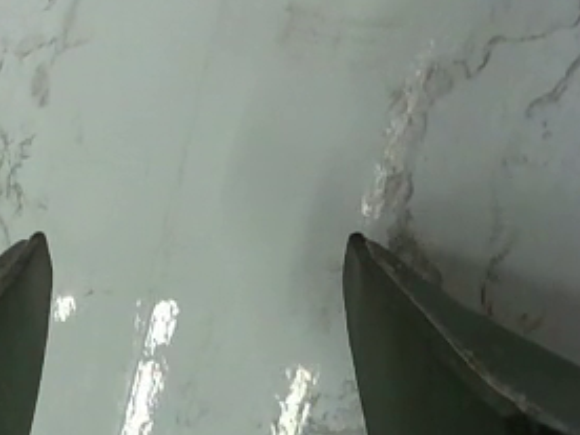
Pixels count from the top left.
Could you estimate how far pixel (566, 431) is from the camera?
0.070 meters
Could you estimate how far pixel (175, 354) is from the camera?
0.206 meters
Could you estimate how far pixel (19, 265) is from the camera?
0.127 meters
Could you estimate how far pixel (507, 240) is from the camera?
0.134 meters
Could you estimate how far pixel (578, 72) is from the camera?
0.122 meters
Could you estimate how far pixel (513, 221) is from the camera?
0.133 meters
